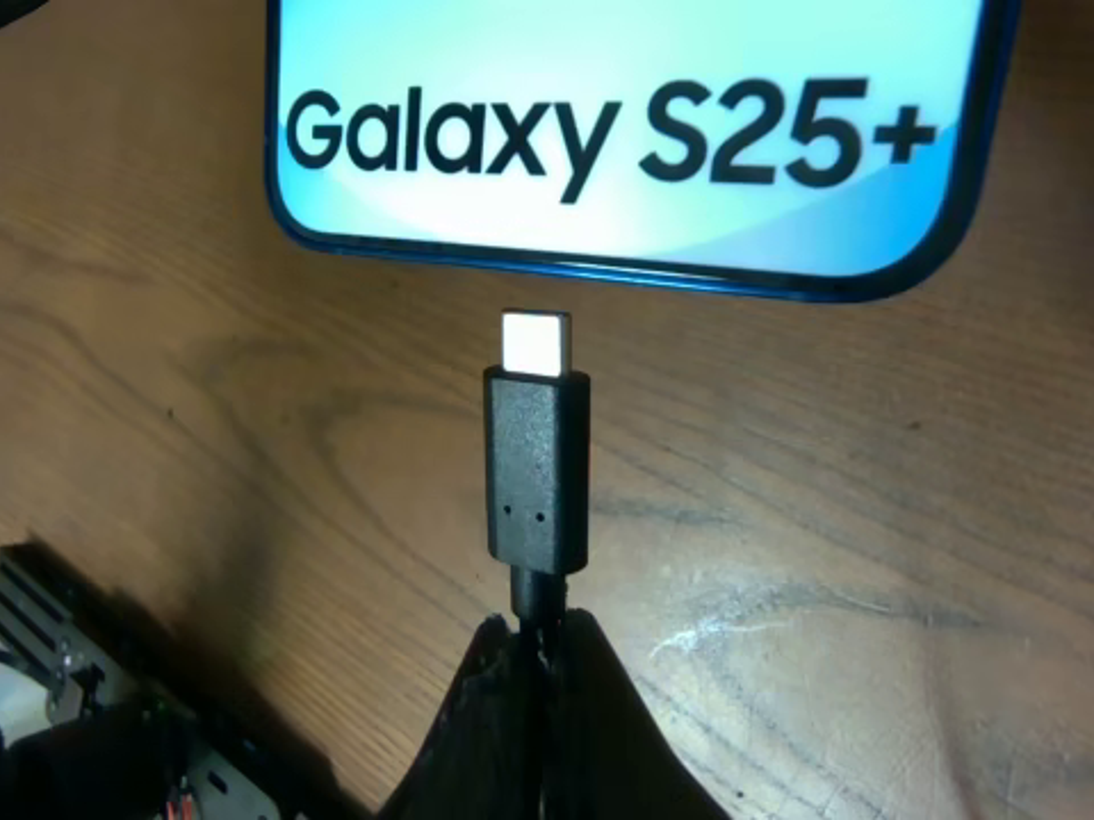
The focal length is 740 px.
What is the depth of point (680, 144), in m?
0.070
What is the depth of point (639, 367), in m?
0.280
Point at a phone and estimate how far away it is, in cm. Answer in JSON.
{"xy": [730, 146], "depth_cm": 6.8}
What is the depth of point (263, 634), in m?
0.392
